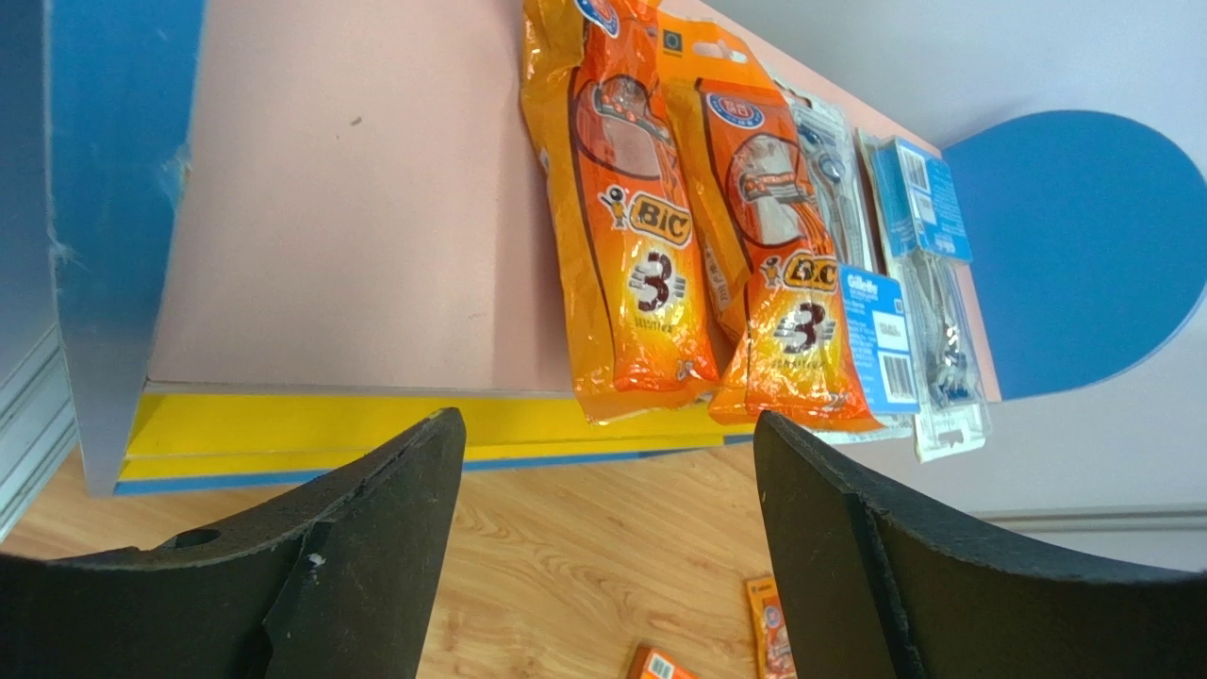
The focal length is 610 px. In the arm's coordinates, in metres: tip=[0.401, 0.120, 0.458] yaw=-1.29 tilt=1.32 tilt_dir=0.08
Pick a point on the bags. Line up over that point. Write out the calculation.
Bags: pixel (644, 241)
Spot straight below the gripper: (516, 451)
Gap right in the image ≈ 0.022 m
Gap up in the image ≈ 0.065 m
Image right, in the arm's axes = (cos(yaw), sin(yaw)) = (cos(-1.29), sin(-1.29)) = (0.277, -0.961)
Image up, in the arm's axes = (-sin(yaw), cos(yaw)) = (0.961, 0.277)
Move = gap right * image right + gap up * image up = 0.022 * (0.277, -0.961) + 0.065 * (0.961, 0.277) = (0.069, -0.003) m
Goal = tip + move = (0.401, 0.120) + (0.069, -0.003) = (0.470, 0.117) m
Distance to move = sqrt(0.069^2 + (-0.003)^2) = 0.069 m
Lined up before moving (within 0.02 m)? 0.069 >= 0.02, so no
